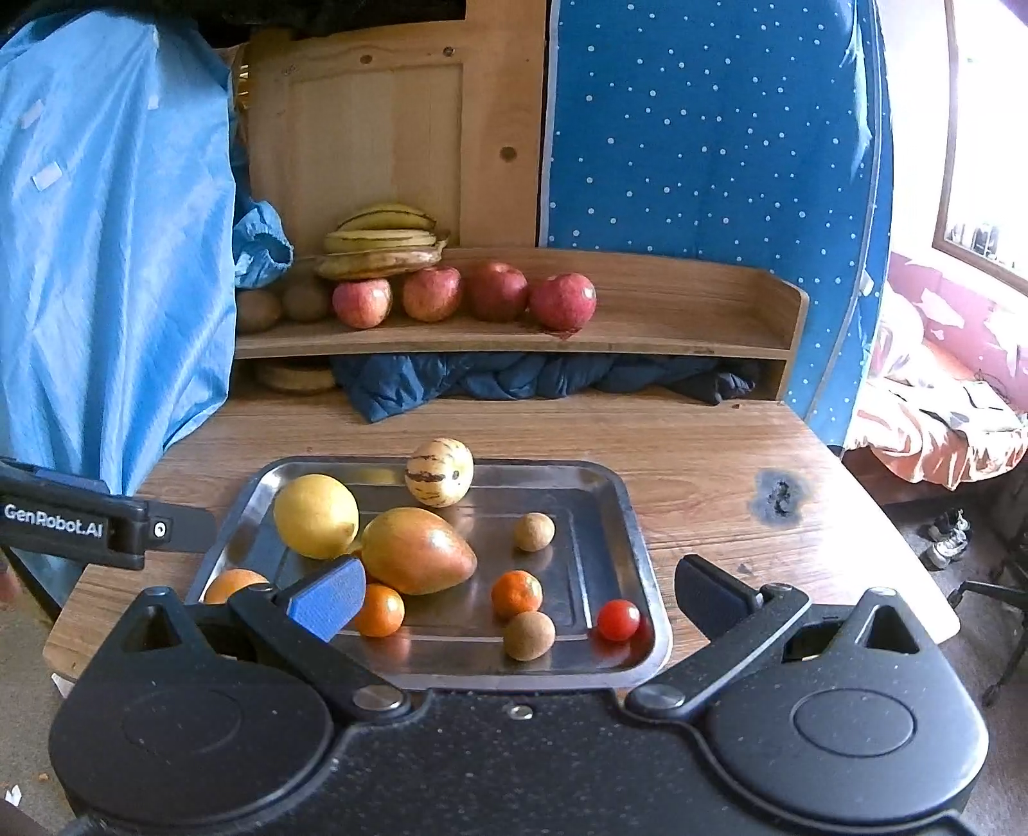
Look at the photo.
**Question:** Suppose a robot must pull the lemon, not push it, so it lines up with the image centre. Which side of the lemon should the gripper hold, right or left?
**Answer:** right

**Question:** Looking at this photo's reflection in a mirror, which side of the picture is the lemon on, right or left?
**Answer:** right

